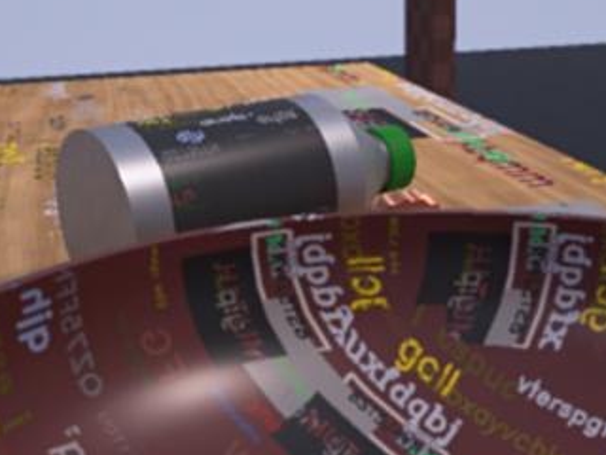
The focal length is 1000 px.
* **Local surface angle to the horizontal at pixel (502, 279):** 71 degrees
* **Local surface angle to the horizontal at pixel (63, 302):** 86 degrees
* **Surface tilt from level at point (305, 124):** 36 degrees
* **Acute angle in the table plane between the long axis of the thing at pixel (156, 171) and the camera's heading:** 54 degrees
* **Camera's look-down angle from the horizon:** 18 degrees
